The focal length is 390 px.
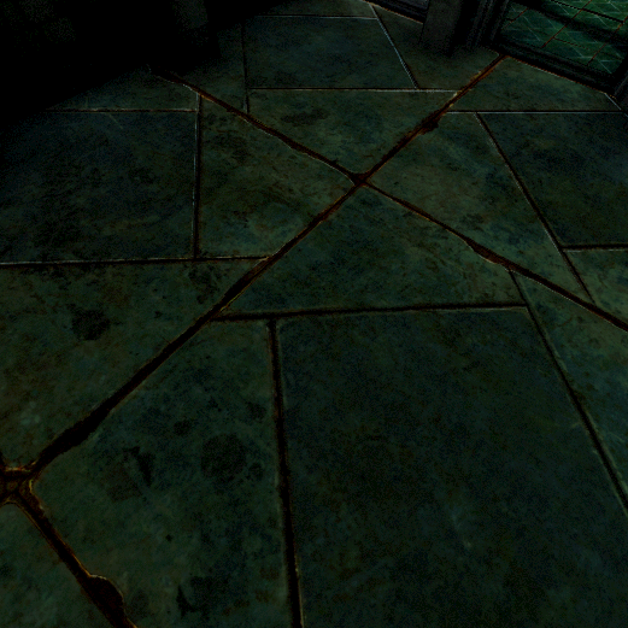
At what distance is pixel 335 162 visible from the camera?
14.6 ft

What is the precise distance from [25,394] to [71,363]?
0.36m

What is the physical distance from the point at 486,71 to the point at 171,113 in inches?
182

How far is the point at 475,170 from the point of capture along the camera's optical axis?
14.7 feet

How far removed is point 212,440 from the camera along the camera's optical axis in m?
2.79

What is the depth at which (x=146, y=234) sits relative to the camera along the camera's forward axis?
374cm

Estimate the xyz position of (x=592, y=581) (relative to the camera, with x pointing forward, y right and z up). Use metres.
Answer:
(2.48, 1.76, -1.68)

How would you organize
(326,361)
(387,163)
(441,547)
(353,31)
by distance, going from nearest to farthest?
(441,547) < (326,361) < (387,163) < (353,31)

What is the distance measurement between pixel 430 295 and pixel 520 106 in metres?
3.66

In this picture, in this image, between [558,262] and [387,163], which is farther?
[387,163]

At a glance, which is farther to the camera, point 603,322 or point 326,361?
point 603,322

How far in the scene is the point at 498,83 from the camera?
553 centimetres

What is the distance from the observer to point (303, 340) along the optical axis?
3.24 metres

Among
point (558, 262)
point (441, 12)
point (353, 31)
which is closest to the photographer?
point (558, 262)

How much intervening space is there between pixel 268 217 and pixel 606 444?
137 inches

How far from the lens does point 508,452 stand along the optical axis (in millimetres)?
2856

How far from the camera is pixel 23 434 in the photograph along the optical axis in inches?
108

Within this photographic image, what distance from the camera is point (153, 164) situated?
4258 mm

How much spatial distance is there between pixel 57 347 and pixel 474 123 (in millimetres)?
5339

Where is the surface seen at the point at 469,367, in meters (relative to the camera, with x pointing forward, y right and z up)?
(3.19, 1.28, -0.43)

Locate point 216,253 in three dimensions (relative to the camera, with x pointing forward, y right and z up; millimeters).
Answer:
(3659, -928, 579)

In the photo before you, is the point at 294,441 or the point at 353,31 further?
the point at 353,31

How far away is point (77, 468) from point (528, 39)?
8.95 meters
